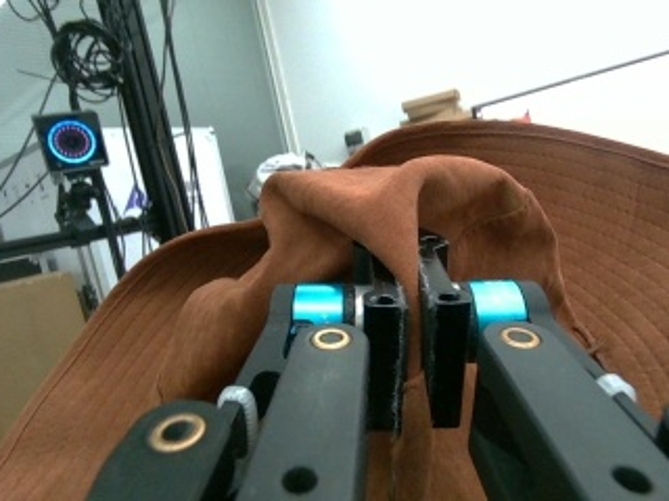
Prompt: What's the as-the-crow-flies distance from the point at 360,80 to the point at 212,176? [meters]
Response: A string stretched from the point at 360,80 to the point at 212,176 would measure 1.53 meters.

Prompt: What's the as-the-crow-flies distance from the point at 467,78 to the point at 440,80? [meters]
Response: A string stretched from the point at 467,78 to the point at 440,80 would measure 0.18 meters.

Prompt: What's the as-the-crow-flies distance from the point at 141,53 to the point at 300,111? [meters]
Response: A string stretched from the point at 141,53 to the point at 300,111 would measure 2.54 meters.

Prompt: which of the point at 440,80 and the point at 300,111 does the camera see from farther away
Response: Comparing the point at 300,111 and the point at 440,80, the more distant object is the point at 300,111.

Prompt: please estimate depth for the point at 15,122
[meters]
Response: The range from the camera to the point at 15,122 is 2.45 meters.

